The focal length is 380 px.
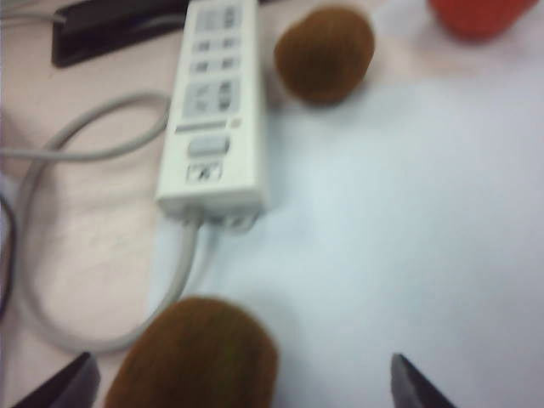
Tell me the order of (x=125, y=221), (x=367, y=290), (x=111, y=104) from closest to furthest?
1. (x=367, y=290)
2. (x=125, y=221)
3. (x=111, y=104)

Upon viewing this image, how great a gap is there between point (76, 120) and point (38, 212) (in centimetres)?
8.0

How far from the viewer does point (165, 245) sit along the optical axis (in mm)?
221

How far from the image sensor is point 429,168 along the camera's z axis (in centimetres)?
22.3

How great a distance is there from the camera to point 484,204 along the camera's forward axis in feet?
0.671

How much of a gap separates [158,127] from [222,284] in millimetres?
120

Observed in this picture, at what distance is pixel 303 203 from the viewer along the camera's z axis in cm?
22.2

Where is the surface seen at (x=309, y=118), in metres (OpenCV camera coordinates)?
(0.021, -0.059, 0.262)

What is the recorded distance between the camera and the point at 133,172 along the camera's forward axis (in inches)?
10.16

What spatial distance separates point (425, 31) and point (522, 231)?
0.180 metres

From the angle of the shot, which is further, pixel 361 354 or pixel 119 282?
pixel 119 282

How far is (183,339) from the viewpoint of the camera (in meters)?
0.137

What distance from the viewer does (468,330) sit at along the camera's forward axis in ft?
0.558

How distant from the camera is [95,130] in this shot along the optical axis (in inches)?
11.30

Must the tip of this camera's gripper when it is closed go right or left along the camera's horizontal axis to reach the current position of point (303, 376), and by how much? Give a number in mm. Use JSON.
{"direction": "right", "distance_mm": 20}

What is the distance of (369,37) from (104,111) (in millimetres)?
200

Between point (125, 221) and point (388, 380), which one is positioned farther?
point (125, 221)

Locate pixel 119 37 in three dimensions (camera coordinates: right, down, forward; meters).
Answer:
(-0.144, -0.150, 0.348)

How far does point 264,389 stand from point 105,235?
0.142m

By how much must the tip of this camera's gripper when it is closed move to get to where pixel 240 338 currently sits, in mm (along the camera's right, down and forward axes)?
(-5, 11, 46)

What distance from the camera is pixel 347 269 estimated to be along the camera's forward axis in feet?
0.641

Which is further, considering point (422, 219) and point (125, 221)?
point (125, 221)

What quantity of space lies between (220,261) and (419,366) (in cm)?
10.9

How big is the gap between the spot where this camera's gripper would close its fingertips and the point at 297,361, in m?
0.087

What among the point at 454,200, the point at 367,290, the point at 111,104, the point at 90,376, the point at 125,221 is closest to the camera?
the point at 90,376

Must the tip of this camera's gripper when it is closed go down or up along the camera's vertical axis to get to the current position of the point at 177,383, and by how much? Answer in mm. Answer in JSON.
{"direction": "down", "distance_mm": 21}

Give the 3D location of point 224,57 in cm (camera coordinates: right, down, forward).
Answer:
(-3.6, -9.8, 25.7)
